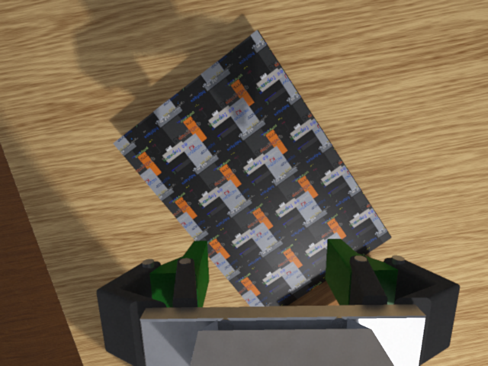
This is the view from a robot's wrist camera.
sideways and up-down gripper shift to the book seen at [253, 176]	left 0.00 m, up 0.02 m
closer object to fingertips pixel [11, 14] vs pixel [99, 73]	pixel [99, 73]
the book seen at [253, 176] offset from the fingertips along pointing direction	0.11 m
